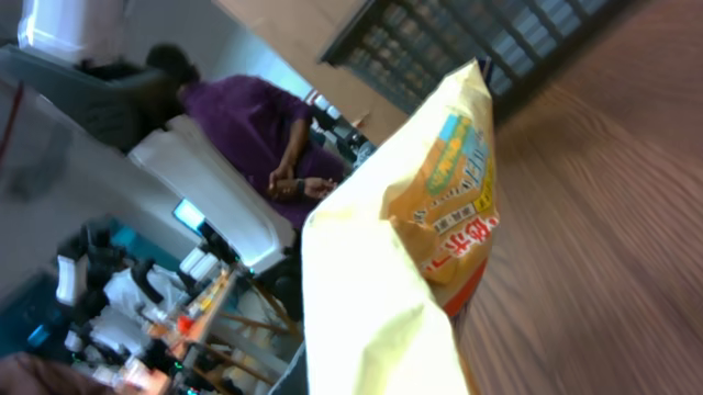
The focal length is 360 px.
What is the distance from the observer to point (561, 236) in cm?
32.7

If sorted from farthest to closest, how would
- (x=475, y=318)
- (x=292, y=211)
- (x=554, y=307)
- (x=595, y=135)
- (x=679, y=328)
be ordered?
1. (x=292, y=211)
2. (x=595, y=135)
3. (x=475, y=318)
4. (x=554, y=307)
5. (x=679, y=328)

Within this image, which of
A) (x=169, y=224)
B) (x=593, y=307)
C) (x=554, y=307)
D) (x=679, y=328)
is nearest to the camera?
(x=679, y=328)

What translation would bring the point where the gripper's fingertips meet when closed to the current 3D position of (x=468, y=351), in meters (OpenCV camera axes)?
(0.111, 0.108, 0.231)

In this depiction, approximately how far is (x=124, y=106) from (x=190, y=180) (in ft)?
0.311

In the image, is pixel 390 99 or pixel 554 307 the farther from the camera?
pixel 390 99

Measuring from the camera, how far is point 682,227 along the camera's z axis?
0.251 meters

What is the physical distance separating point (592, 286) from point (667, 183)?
103 mm

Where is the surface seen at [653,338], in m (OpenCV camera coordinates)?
(0.192, 0.090, 0.223)

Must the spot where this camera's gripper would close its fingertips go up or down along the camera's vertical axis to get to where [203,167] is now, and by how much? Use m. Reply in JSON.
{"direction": "up", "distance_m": 0.066}

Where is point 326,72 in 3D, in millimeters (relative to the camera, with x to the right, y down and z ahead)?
(-53, -304, 880)

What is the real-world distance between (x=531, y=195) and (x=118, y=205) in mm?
4604

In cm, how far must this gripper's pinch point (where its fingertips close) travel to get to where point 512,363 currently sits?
4.1

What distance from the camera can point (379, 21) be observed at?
1.556ft

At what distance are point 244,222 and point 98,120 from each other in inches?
6.89

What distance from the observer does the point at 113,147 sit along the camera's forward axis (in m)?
0.349

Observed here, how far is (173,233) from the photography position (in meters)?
4.169

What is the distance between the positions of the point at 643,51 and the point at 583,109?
87 millimetres

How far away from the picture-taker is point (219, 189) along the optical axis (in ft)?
1.307

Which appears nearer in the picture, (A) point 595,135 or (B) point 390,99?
(A) point 595,135

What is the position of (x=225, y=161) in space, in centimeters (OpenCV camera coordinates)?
(-14.4, -4.0, 41.8)

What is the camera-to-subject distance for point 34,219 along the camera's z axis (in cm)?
388.5

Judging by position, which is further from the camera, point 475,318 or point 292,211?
point 292,211

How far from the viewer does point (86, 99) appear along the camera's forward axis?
12.92 inches

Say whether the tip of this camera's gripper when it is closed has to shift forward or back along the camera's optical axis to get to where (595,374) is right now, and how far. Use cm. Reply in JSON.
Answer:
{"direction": "back", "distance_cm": 3.5}

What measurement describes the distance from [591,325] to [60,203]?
16.352 ft

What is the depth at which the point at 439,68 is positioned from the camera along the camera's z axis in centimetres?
50.7
